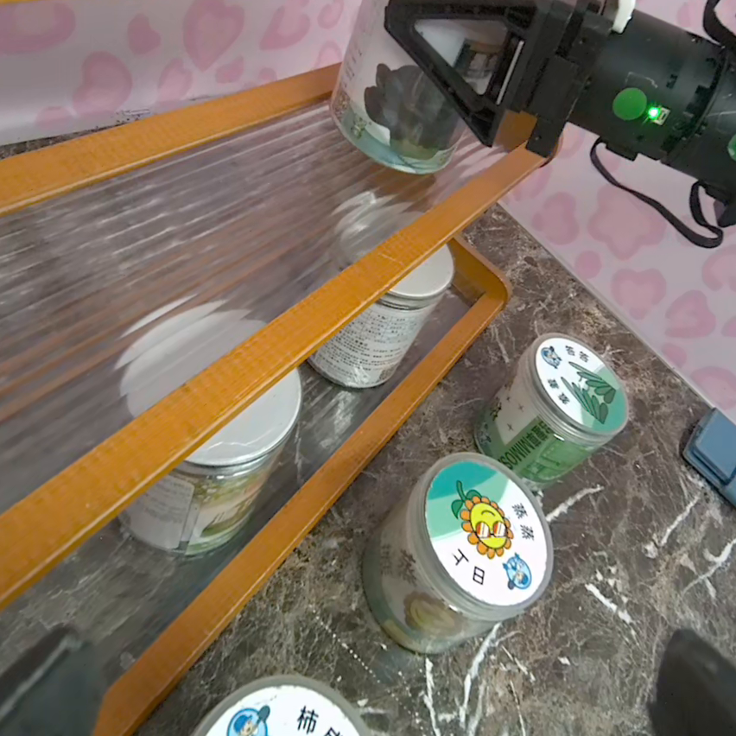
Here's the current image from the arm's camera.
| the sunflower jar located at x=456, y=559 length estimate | 11.4 cm. |
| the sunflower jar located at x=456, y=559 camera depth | 29.8 cm. |
